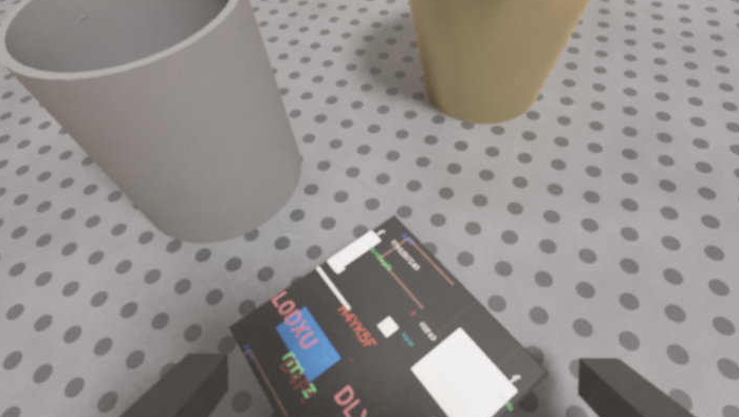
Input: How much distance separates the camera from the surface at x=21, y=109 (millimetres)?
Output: 259 mm
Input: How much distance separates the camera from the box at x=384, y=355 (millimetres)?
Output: 127 mm
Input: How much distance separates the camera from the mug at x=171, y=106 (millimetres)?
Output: 131 mm
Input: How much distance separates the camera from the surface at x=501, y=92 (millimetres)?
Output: 196 mm
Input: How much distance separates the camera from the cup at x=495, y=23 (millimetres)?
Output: 161 mm
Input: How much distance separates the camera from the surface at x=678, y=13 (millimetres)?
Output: 260 mm
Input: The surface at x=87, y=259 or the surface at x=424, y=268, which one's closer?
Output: the surface at x=424, y=268
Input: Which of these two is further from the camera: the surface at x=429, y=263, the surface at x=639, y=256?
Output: the surface at x=639, y=256
